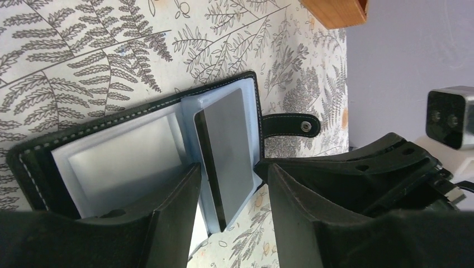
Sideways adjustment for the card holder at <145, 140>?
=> 4.5 cm to the left, roughly.
